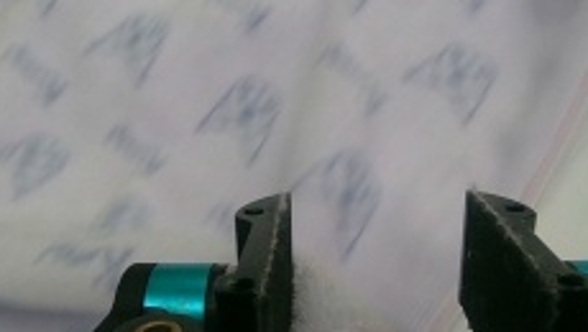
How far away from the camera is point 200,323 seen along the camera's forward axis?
0.225 feet

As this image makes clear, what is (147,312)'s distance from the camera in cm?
7.5

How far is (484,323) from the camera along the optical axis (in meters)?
0.09

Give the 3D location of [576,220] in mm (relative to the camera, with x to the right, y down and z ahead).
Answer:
(80, 15, 152)

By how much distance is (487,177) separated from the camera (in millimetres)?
171

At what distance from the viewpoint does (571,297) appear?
0.220 feet

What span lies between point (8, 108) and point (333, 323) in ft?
0.61

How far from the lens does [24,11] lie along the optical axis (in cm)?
27.2

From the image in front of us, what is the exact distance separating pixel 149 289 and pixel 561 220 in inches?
4.81

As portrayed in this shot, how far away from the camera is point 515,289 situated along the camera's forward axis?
7.9 centimetres

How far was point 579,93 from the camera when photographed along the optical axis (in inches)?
7.00

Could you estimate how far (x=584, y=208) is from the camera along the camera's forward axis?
15.3 centimetres

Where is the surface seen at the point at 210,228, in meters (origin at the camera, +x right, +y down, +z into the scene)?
(-0.026, 0.020, 0.175)

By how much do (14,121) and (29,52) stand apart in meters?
0.04

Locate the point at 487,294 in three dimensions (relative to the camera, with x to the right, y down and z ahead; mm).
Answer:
(32, 21, 89)
